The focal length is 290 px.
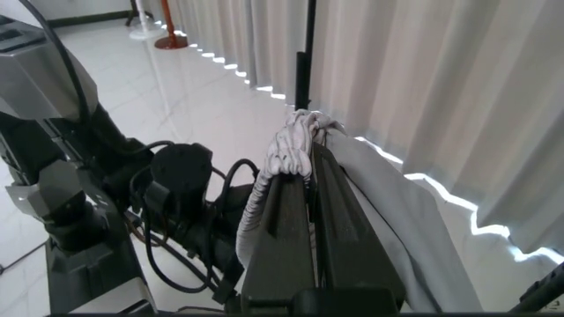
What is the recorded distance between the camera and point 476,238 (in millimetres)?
1199

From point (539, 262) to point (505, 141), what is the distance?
50.1 centimetres

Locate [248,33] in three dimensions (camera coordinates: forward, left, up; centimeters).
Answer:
(208.8, 22.5, 92.2)

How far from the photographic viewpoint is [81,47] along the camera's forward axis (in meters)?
3.18

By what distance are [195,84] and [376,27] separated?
1.53 metres

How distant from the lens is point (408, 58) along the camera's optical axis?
1.30 m

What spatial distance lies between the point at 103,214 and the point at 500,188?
54.00 inches

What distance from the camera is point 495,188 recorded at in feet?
3.83

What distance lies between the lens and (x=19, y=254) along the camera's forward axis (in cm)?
116.9

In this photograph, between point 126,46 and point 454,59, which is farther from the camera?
point 126,46

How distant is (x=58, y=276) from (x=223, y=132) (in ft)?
4.41

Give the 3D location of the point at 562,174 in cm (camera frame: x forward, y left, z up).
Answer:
(97.1, -97.6, -5.5)

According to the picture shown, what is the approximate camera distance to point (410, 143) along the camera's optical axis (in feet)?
4.61

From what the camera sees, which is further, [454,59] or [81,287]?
[454,59]

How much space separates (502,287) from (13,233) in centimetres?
201.5

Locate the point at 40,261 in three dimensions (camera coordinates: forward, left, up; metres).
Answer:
(1.141, 0.965, -0.417)

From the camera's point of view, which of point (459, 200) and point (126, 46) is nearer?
point (459, 200)

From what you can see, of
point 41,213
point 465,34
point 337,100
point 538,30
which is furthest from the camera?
point 337,100

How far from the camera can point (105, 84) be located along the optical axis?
2.43 meters

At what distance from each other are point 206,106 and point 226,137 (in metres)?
0.45

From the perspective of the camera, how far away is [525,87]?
985 millimetres

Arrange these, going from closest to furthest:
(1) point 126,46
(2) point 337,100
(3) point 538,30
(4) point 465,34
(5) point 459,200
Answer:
(3) point 538,30, (4) point 465,34, (5) point 459,200, (2) point 337,100, (1) point 126,46

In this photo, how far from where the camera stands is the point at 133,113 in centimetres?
204.8
